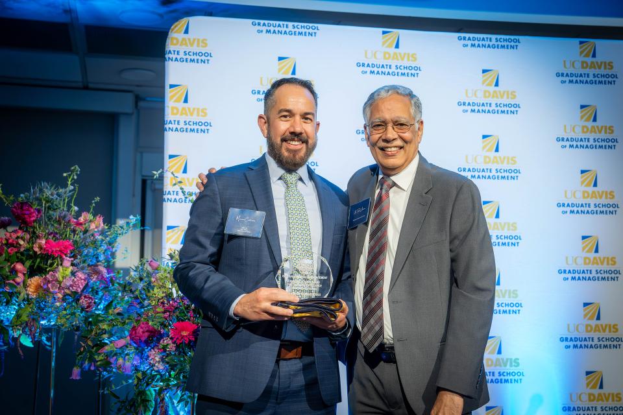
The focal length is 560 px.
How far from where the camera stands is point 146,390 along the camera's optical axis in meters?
2.98

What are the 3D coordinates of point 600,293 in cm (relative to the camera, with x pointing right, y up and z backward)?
(218, -65, -422)

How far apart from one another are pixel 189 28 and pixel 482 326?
286 centimetres

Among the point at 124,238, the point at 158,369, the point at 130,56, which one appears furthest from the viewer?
the point at 124,238

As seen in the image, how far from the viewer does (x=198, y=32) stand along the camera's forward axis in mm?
3881

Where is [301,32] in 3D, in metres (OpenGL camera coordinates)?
(-0.07, 1.26, -4.04)

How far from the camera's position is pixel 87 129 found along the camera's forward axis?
7.32 meters

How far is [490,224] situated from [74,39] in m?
4.38

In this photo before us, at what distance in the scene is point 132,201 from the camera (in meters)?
7.26

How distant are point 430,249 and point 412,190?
0.87 feet

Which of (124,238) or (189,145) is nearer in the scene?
(189,145)

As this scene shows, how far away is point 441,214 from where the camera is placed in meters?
2.26

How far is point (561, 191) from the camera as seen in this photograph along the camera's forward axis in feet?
13.8

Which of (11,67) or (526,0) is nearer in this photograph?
(526,0)

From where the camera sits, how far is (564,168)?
13.9 feet

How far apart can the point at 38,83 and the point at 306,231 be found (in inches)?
237

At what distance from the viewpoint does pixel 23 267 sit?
9.70 ft

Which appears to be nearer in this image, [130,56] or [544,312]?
[544,312]

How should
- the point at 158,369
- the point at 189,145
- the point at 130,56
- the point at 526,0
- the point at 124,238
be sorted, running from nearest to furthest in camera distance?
the point at 158,369, the point at 189,145, the point at 526,0, the point at 130,56, the point at 124,238

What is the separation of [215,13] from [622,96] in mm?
3364

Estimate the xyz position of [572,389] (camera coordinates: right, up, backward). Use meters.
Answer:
(1.91, -1.33, -4.11)

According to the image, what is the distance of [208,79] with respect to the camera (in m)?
3.86

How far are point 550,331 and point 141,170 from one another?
18.2ft
